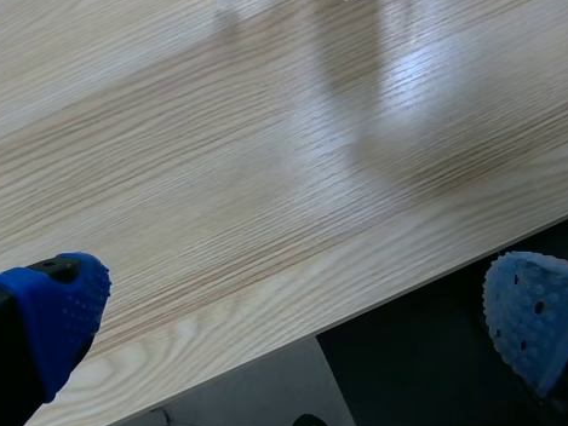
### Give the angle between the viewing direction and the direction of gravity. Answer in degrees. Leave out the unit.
22

